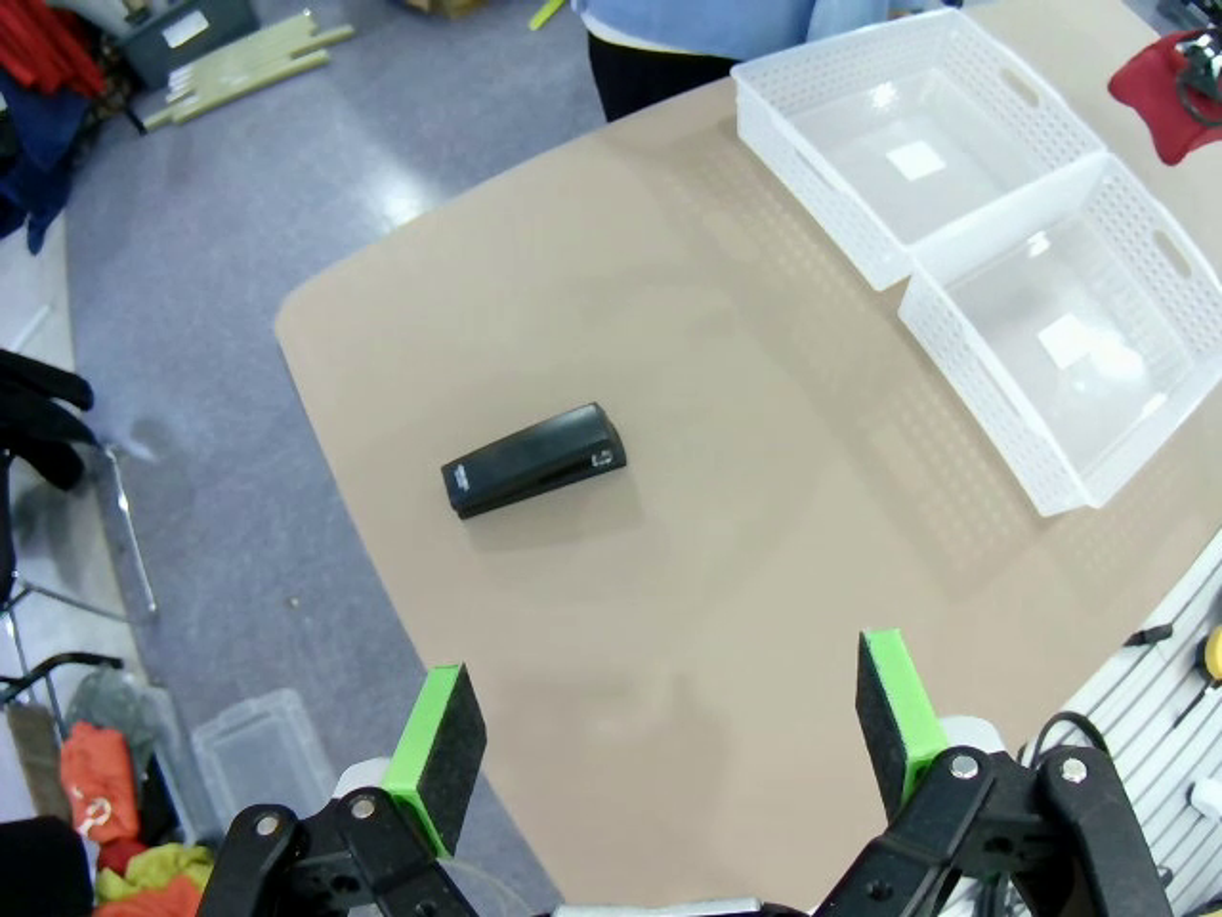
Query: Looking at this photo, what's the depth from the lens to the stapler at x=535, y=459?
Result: 430mm or so.
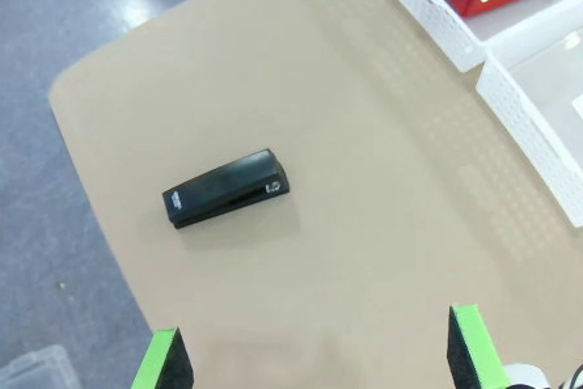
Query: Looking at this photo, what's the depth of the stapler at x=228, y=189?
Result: 430mm or so.
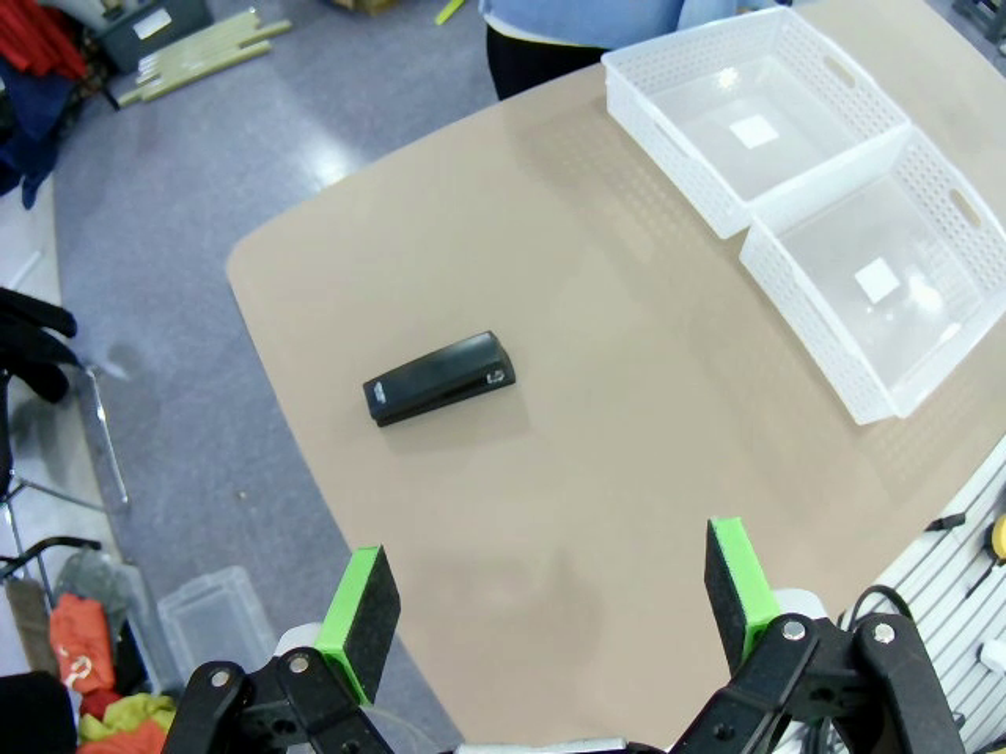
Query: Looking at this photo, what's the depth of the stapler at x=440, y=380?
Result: 430mm or so.
